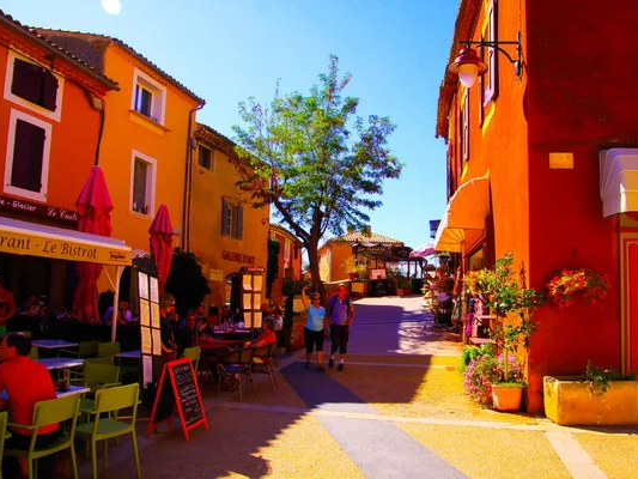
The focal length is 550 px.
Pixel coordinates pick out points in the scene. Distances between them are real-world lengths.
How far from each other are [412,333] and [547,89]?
435 inches

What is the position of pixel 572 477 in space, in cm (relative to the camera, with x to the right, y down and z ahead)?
(231, 217, 492)

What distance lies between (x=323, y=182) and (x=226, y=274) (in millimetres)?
6908

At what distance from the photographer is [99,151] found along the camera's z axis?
560 inches

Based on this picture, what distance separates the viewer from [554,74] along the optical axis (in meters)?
7.53

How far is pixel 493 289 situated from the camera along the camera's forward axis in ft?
25.2

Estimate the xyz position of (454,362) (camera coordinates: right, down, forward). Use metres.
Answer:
(2.92, 2.64, 11.71)

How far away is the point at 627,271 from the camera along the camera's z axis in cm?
726

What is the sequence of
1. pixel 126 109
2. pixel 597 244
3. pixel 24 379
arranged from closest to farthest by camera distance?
pixel 24 379, pixel 597 244, pixel 126 109

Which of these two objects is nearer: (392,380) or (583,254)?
(583,254)

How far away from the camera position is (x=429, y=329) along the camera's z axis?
18.4 metres

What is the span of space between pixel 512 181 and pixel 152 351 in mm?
5664

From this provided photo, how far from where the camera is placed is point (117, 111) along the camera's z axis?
1488cm

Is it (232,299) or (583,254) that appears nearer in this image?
(583,254)

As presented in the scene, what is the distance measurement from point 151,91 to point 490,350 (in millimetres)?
13009

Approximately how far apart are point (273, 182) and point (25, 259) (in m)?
7.84

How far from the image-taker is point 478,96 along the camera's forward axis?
38.4ft

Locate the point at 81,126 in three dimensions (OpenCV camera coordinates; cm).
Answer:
(-586, -280, 1370)

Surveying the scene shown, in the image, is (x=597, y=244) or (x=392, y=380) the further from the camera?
(x=392, y=380)

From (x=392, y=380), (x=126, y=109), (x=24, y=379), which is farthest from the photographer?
(x=126, y=109)

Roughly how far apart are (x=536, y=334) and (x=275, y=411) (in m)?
3.68

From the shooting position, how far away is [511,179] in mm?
8289

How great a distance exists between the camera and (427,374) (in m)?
10.4
